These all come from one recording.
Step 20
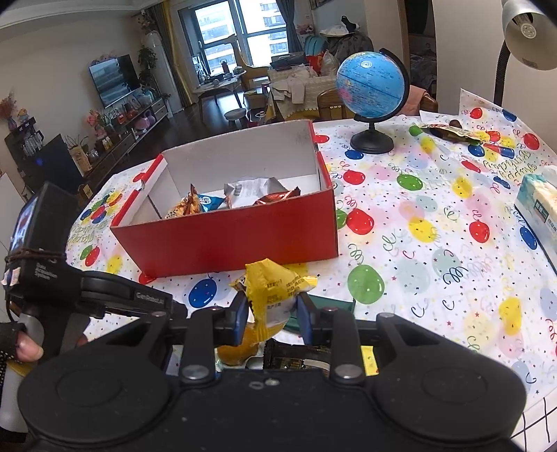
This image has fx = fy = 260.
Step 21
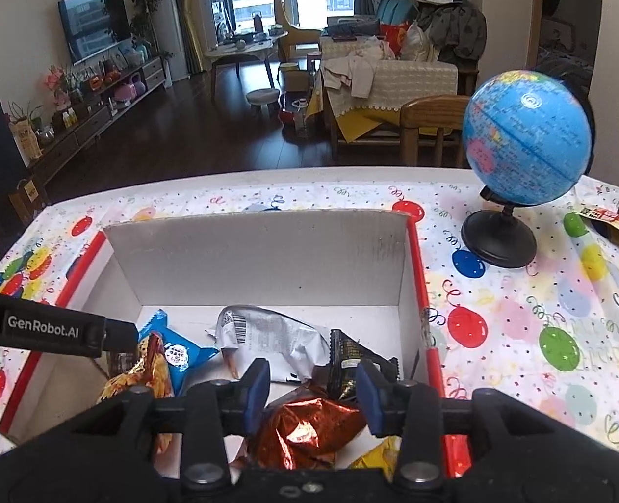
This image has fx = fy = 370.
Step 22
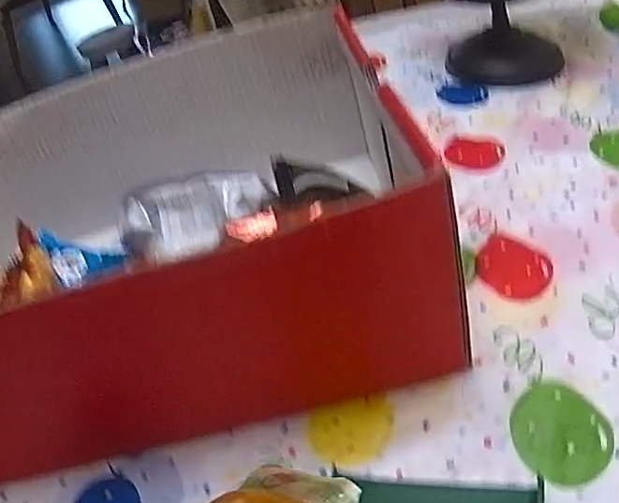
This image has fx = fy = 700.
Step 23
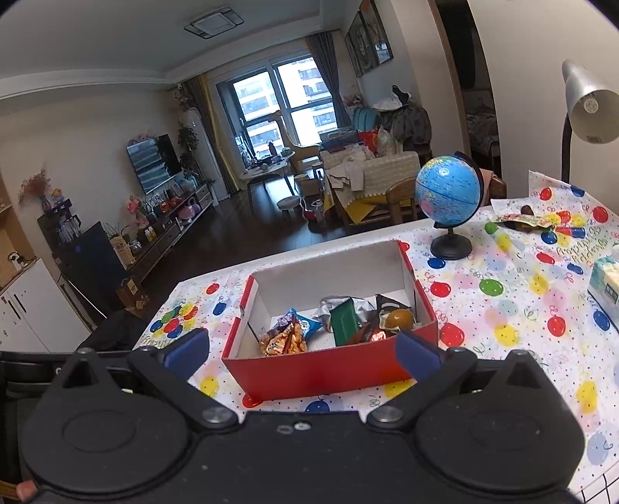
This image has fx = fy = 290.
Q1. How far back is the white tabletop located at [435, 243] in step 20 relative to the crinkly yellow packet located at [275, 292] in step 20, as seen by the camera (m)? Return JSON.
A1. {"estimate_m": 0.17}

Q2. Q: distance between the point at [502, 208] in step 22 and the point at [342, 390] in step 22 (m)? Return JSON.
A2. {"estimate_m": 0.16}

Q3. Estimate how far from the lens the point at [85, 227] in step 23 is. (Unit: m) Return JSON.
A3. {"estimate_m": 2.25}

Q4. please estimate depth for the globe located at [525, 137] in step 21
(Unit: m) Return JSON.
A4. {"estimate_m": 0.27}

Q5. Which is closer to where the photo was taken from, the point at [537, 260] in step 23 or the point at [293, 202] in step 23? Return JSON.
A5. {"estimate": "point at [537, 260] in step 23"}

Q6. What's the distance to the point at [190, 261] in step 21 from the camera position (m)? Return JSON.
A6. {"estimate_m": 0.33}

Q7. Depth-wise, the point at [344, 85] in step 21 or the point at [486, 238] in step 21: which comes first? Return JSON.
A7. {"estimate": "point at [486, 238] in step 21"}

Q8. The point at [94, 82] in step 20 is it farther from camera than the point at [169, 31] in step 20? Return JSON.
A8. {"estimate": false}

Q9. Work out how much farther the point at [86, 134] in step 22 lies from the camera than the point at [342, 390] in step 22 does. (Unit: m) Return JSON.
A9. {"estimate_m": 0.13}

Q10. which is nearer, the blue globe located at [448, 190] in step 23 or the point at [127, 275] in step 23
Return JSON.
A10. {"estimate": "blue globe located at [448, 190] in step 23"}

